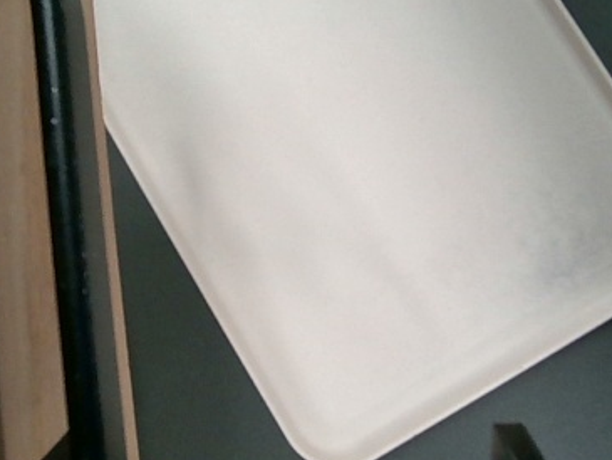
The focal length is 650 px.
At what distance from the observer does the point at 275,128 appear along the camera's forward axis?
39.5cm

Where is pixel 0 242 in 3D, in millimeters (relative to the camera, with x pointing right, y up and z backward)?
(-77, -3, -167)

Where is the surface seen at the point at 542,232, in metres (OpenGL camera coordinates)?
(0.140, -0.001, -0.376)

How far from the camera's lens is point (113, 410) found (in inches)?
5.09

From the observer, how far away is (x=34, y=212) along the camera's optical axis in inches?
7.40

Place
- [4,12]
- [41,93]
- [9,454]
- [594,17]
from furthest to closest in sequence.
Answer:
1. [594,17]
2. [4,12]
3. [9,454]
4. [41,93]

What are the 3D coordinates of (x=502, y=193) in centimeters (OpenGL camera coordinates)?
(11.7, 2.2, -37.9)

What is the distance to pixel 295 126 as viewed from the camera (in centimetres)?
39.4

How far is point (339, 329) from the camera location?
1.275 ft

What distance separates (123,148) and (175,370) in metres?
0.141

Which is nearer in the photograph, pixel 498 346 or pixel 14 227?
pixel 14 227

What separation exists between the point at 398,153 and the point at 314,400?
156 mm

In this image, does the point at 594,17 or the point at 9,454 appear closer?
the point at 9,454

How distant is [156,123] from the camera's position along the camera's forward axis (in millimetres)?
404

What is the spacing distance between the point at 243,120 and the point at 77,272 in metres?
0.282

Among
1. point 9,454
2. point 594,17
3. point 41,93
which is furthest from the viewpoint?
point 594,17

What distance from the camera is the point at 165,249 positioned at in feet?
1.322

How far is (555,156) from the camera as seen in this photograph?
37.6cm

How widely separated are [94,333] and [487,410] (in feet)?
0.998

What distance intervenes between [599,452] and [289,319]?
0.197 m

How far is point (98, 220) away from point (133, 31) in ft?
1.008

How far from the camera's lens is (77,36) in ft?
0.447

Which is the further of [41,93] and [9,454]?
[9,454]
